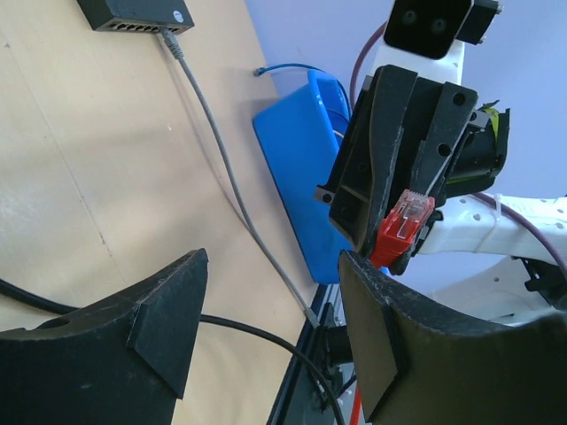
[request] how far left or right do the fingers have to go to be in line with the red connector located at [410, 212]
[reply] right 0.06 m
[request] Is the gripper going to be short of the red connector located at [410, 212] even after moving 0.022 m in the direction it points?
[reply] no
